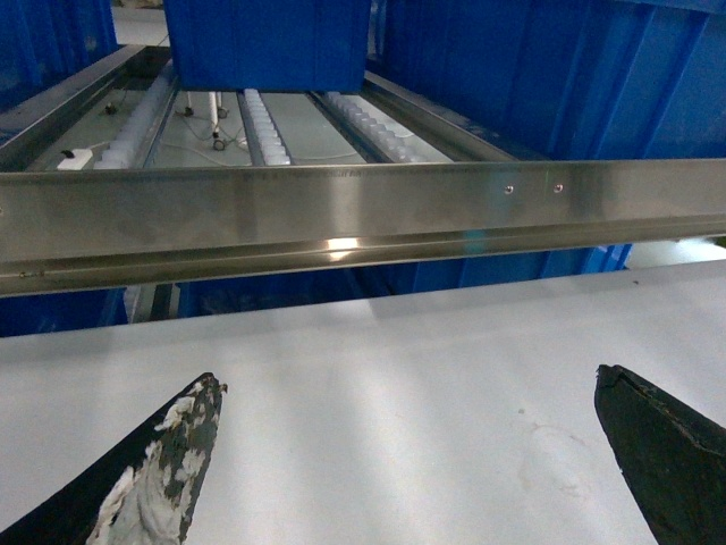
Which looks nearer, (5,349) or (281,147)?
(5,349)

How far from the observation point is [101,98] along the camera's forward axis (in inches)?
26.27

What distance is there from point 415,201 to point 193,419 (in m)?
0.35

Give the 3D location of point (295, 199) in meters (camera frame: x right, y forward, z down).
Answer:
(-0.063, 0.374, -0.069)

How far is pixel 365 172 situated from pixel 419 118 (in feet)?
1.05

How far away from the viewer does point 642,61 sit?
42.5 centimetres

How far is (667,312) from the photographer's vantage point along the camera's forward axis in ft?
1.87

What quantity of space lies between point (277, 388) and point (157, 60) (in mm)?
892

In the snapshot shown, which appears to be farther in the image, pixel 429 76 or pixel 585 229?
pixel 429 76

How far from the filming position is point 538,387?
1.472 ft

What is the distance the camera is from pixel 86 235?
34.2 centimetres

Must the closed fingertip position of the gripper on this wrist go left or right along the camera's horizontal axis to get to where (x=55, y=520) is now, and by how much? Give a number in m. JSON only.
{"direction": "left", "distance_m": 0.051}

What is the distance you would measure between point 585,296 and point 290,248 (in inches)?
14.99

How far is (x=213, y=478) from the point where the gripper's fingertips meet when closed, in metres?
0.30

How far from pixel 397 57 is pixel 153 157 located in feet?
1.72

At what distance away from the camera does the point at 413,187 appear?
401 mm

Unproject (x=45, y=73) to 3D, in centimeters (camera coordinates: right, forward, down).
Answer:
(-41.7, 58.0, -26.9)

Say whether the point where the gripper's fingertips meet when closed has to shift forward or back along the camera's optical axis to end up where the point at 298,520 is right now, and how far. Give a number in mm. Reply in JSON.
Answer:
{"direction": "forward", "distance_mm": 226}

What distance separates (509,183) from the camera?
0.43 m

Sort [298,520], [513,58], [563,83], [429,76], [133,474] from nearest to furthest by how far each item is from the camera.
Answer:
[133,474], [298,520], [563,83], [513,58], [429,76]

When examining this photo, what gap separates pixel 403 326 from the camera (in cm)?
49.1

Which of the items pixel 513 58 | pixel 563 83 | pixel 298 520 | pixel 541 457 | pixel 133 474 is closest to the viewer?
pixel 133 474

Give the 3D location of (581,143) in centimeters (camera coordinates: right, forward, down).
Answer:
(21.4, 46.7, -14.4)

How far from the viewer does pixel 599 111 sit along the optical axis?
0.45 metres

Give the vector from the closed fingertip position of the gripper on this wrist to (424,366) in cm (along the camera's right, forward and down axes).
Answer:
(4.2, 35.1, 5.9)

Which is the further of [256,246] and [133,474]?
[256,246]

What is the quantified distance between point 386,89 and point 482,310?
438 millimetres
